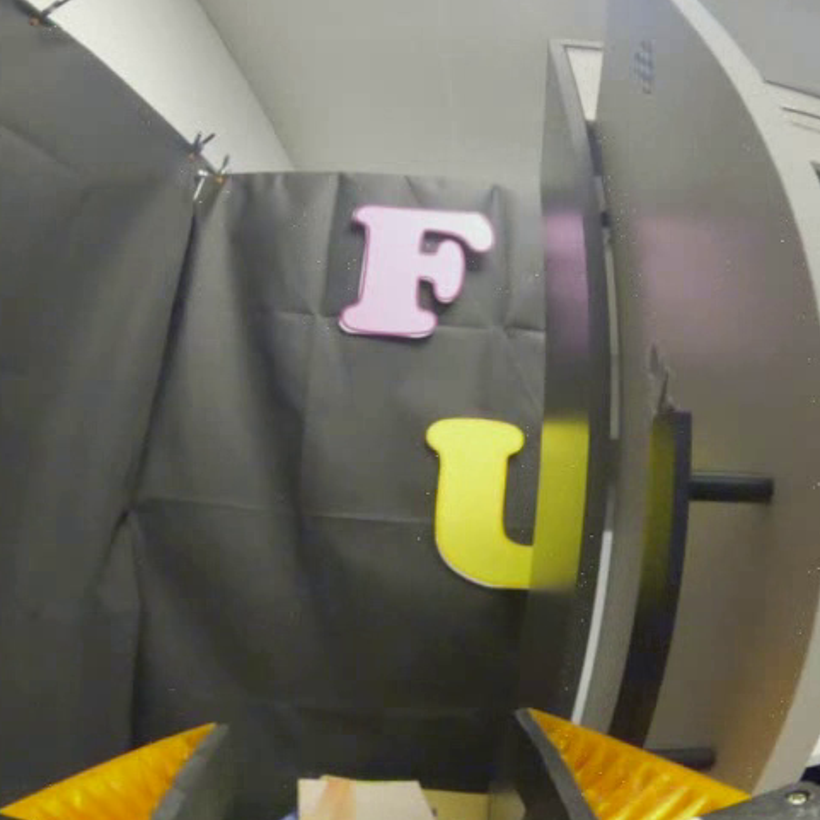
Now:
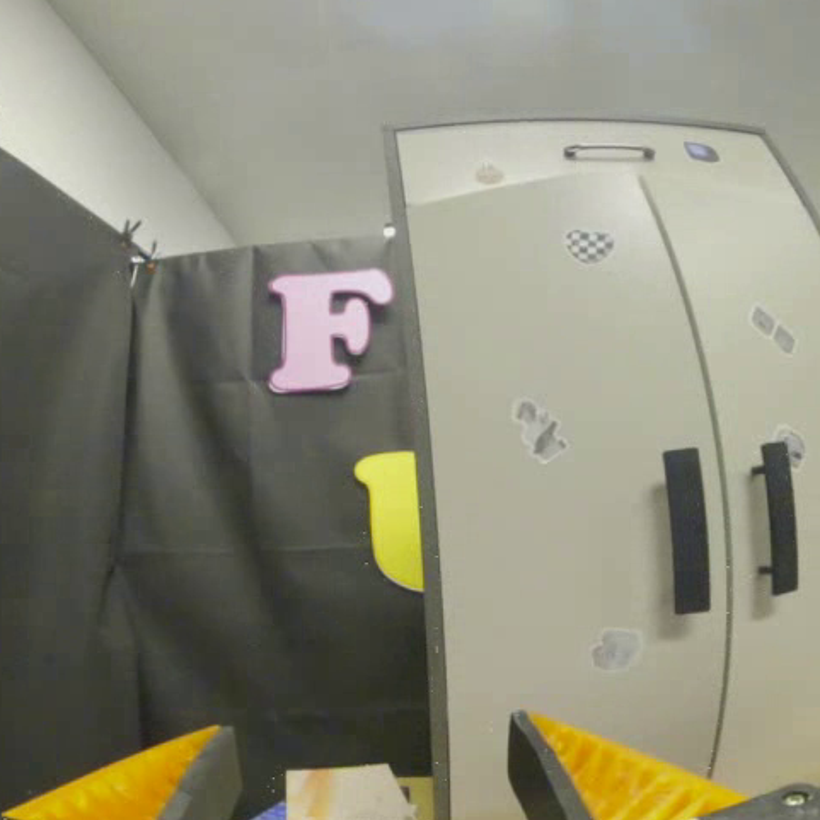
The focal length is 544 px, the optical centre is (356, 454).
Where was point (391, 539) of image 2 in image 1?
[457, 517]
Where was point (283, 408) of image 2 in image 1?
[352, 351]
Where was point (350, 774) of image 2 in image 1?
[374, 792]
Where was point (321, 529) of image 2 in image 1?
[376, 496]
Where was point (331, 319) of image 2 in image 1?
[420, 259]
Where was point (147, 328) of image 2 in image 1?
[206, 245]
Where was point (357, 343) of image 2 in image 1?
[446, 290]
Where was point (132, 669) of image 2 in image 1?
[131, 636]
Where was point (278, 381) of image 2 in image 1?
[351, 319]
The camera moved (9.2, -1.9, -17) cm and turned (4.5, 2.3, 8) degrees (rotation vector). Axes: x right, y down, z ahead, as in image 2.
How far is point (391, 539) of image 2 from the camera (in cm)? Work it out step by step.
Same point in image 1: (457, 517)
Lens distortion: too large to triangulate
Depth: about 114.3 cm
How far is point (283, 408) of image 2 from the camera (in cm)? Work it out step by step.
Same point in image 1: (352, 351)
Lens distortion: too large to triangulate
Depth: about 122.5 cm
